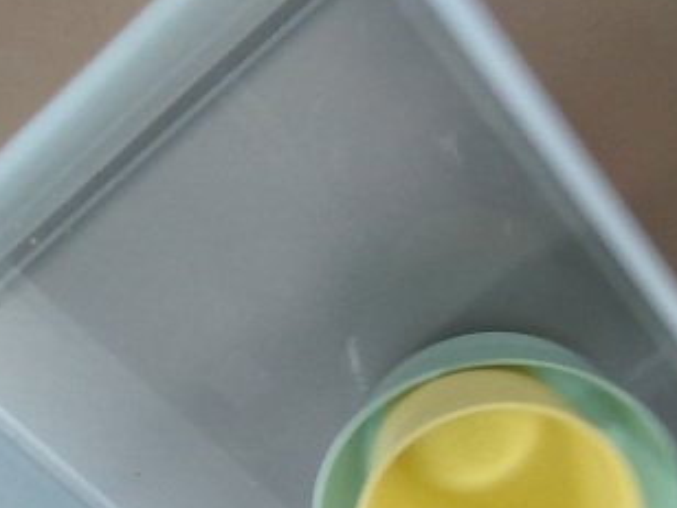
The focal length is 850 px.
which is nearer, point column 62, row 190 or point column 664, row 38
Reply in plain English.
From the camera's viewpoint, the closer of point column 62, row 190 and point column 664, row 38 is point column 664, row 38.

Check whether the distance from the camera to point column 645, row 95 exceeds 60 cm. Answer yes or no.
no

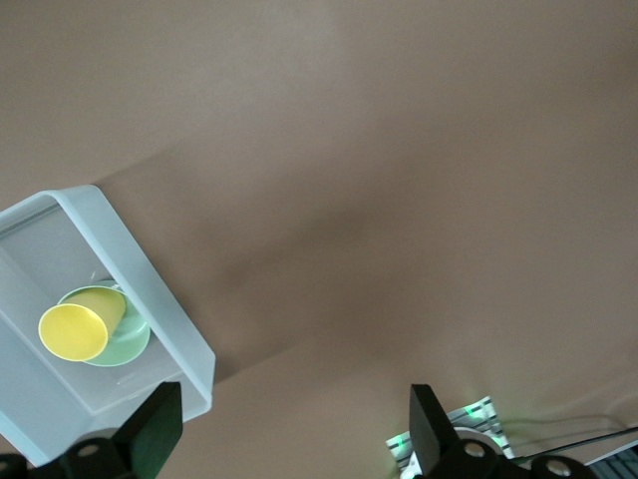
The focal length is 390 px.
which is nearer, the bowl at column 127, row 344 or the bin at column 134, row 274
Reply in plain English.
From the camera's viewpoint, the closer of the bowl at column 127, row 344 and the bin at column 134, row 274 is the bin.

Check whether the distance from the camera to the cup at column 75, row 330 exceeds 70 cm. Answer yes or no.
no

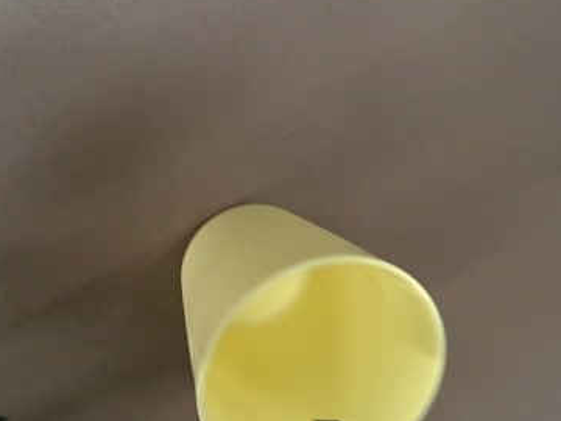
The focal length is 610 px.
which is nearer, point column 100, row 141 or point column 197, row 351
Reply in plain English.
From the camera's viewpoint, the closer of point column 100, row 141 and point column 197, row 351 is point column 197, row 351.

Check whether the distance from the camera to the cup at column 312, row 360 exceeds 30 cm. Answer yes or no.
no

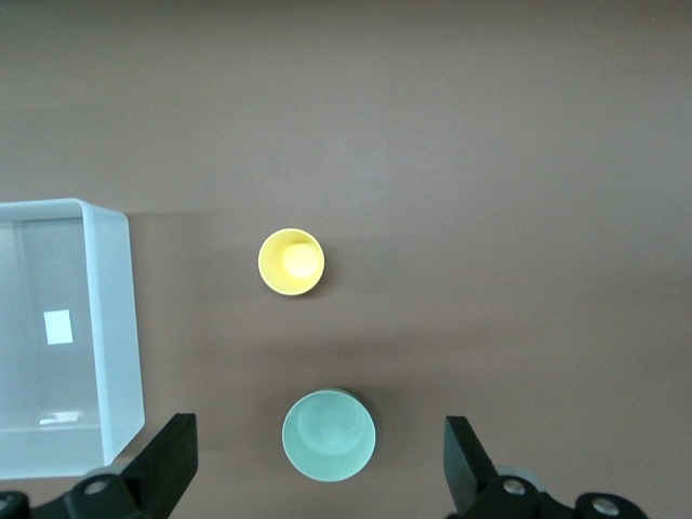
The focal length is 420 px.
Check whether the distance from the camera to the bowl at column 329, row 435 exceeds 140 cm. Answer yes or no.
no

